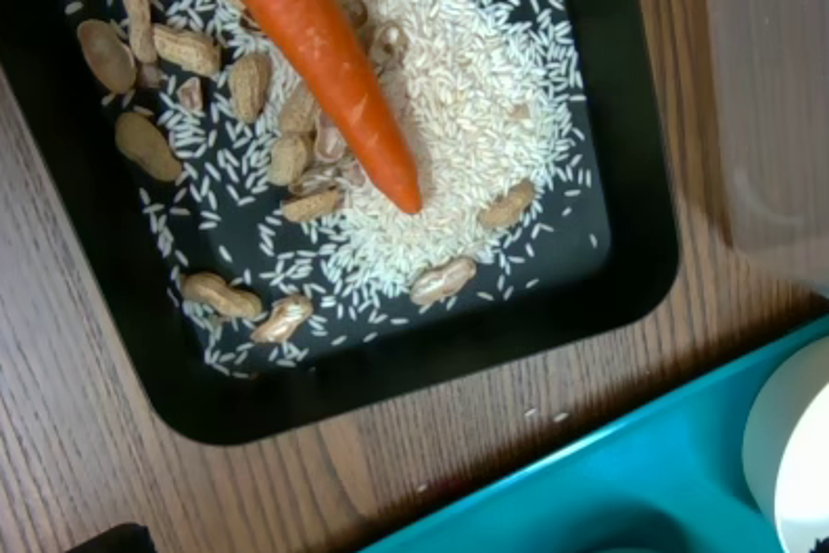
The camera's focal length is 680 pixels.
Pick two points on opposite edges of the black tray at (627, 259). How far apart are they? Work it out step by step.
Physical size ≈ 18.8 cm
Edge pixels: (63, 200), (654, 96)
Size in pixels = √((654 - 63)² + (200 - 96)²) = 600 px
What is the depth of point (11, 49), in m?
0.190
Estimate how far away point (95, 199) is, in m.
0.213
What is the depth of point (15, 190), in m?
0.231
